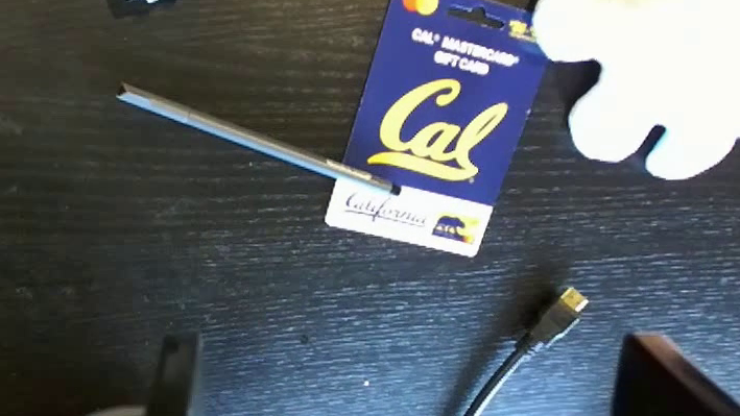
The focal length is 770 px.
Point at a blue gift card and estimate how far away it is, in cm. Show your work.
Pixel: (458, 60)
Edge pixels: (362, 98), (516, 143)
Size in the image = sqrt((516 - 362)^2 + (143 - 98)^2) = 160 px
Physical size ≈ 9.1 cm
Depth = focal length * physical size / size in the image = 770 * 9.1 / 160 = 43.8 cm
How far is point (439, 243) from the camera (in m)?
0.442
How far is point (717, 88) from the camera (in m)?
0.353
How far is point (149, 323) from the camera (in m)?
0.444
